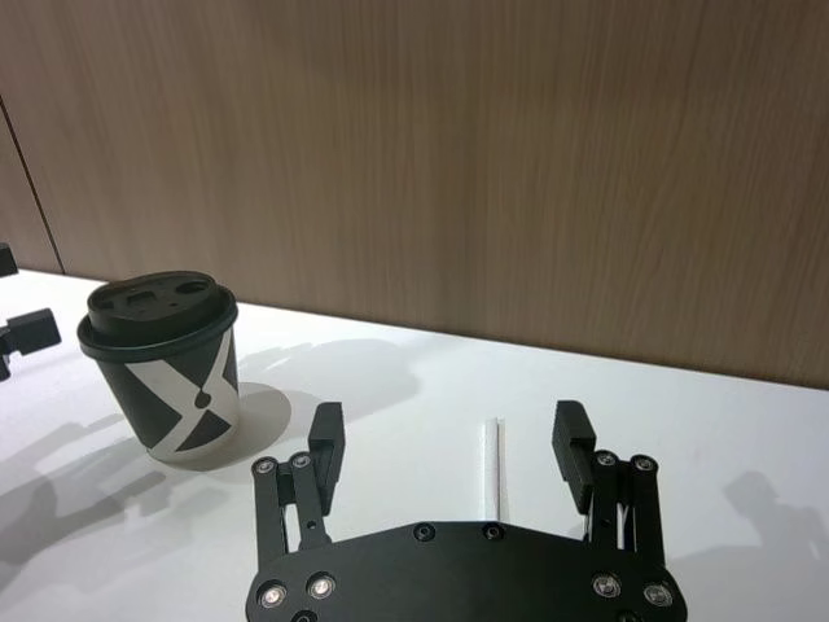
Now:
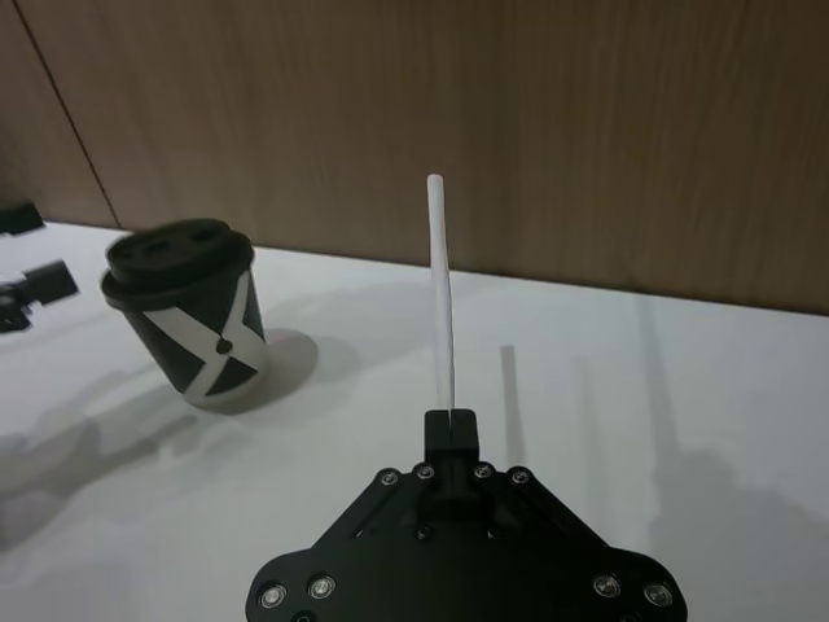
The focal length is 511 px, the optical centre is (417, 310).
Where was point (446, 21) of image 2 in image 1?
[456, 188]
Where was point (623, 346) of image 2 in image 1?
hidden
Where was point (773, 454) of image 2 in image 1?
[767, 577]
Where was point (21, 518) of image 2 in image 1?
out of view
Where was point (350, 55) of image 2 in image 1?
[371, 208]
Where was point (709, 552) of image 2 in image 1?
out of view
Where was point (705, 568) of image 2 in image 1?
out of view
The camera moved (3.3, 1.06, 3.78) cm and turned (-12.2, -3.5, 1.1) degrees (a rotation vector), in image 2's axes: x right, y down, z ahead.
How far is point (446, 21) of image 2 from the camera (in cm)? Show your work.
Same point in image 1: (456, 188)
Lens distortion: small
With the camera's turn undone = (456, 188) rotated by (12.2, 3.5, -1.1) degrees = (488, 62)
Disparity in x = 488 - 446 = 42 px
Pixels from centre = 488 - 417 = 71 px
Depth = (focal length * move right - pixels from centre * move ahead) / disparity = (511 * 3.3 - 71 * 3.78) / 42 = (1686.3 - 268.38) / 42 = 1417.92 / 42 = 33.8 cm
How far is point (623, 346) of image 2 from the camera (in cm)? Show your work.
Same point in image 1: hidden, so can't triangulate
Depth by eye: about 28.6 cm
